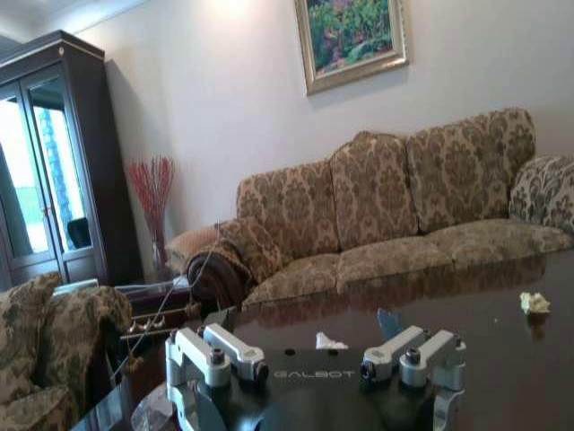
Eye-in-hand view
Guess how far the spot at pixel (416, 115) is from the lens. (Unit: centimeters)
217.5 centimeters.
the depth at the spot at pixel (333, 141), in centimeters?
230.8 centimeters.
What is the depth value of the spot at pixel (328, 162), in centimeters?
210.7 centimeters.
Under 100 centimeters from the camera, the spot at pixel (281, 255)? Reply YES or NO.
NO.
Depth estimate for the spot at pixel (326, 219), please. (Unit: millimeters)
2032 millimeters.
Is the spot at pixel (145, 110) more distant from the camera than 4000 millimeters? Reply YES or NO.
NO.
